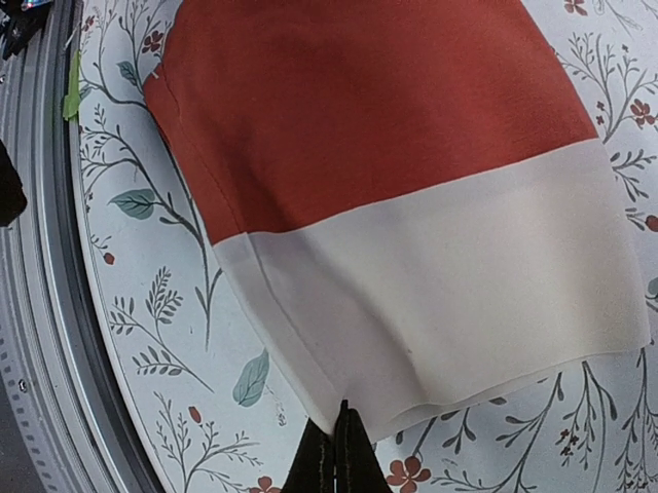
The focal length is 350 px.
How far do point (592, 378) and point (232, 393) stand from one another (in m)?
0.144

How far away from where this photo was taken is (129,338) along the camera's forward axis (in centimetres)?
14.8

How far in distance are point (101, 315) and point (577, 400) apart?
0.802ft

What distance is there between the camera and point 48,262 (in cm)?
16.7

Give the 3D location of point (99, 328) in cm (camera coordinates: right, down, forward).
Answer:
(-14.2, 5.1, 17.8)

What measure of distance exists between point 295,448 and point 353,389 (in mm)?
44

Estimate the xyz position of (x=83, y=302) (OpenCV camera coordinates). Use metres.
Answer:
(-0.156, 0.037, 0.182)

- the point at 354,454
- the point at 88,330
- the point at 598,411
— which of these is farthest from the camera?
the point at 88,330

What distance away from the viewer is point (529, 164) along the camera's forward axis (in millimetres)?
107

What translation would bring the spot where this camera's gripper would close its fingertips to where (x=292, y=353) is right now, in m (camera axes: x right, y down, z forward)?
(-0.015, -0.014, 0.024)

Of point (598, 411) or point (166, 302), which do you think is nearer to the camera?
point (598, 411)

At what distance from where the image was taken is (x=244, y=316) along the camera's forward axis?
134mm

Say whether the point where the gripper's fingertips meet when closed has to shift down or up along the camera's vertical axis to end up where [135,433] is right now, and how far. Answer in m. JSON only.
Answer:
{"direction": "down", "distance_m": 0.065}

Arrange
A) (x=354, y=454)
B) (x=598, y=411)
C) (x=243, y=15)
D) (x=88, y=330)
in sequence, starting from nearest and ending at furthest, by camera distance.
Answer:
(x=354, y=454) → (x=598, y=411) → (x=243, y=15) → (x=88, y=330)

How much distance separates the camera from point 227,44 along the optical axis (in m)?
0.132

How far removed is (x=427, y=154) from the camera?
0.377 ft

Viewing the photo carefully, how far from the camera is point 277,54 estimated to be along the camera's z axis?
0.127 metres

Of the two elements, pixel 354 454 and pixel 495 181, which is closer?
pixel 354 454

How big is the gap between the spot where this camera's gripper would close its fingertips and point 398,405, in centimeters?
3.0

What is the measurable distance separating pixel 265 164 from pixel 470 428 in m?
0.125

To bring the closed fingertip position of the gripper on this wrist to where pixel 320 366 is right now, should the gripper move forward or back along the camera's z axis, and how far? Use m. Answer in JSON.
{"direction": "forward", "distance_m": 0.021}

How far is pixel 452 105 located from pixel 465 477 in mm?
141

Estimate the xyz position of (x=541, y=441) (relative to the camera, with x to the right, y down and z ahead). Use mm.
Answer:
(81, 76, 104)

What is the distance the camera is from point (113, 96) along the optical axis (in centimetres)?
16.1

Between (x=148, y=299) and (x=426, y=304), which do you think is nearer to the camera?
(x=426, y=304)

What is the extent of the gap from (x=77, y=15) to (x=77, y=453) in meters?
0.355

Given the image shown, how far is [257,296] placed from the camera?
123 mm
